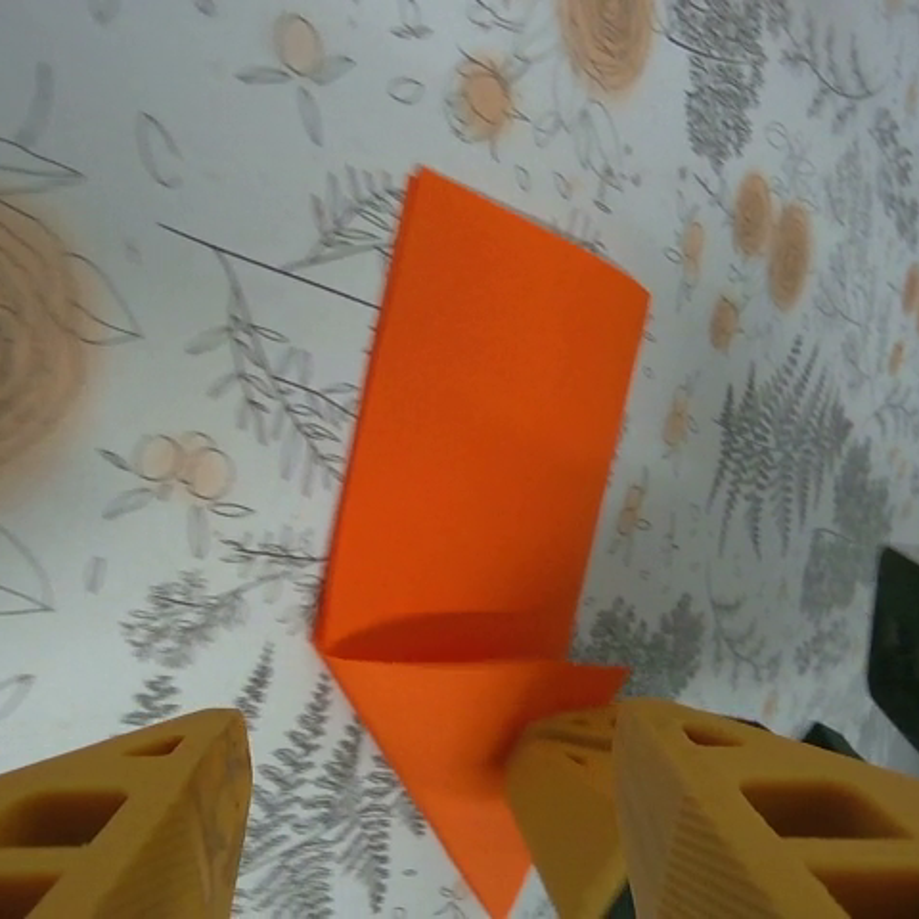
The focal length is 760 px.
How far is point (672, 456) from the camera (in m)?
0.257
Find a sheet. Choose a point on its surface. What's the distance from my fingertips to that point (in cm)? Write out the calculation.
Where the fingertips would meet: pixel (430, 740), depth ≈ 9.3 cm
Sheet: pixel (481, 458), depth ≈ 18.6 cm
Forward = object depth - fingertip depth = 18.6 - 9.3 = 9.3 cm
Right of the fingertips ≈ 1.4 cm
Down from the fingertips ≈ -3.5 cm
Total distance = sqrt(forward^2 + right^2 + down^2) = sqrt(9.3^2 + 1.4^2 + (-3.5)^2) = 10.0 cm
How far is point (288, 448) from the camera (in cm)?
14.7
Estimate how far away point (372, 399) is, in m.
0.159
